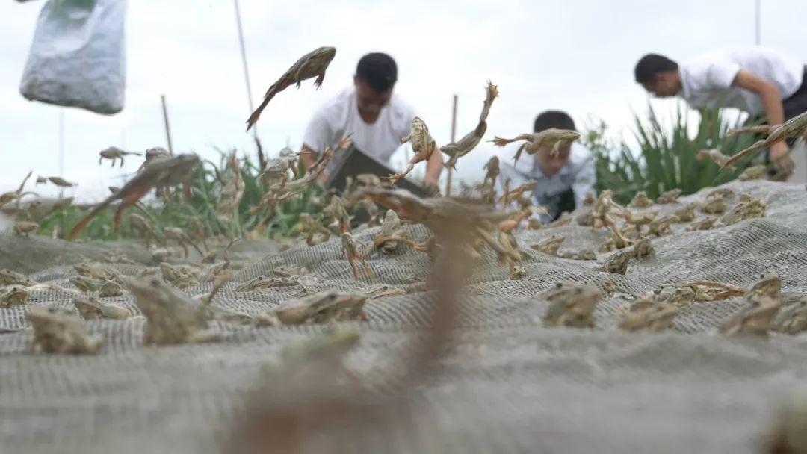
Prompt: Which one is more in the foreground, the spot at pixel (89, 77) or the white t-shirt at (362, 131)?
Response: The spot at pixel (89, 77).

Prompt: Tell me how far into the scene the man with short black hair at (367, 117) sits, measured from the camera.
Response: 4.93 m.

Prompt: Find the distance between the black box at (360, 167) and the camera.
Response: 4.48 m.

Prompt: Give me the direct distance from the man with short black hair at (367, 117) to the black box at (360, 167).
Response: 0.50 m.

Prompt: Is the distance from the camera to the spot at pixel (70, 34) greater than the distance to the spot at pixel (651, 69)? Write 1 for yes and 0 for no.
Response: 0

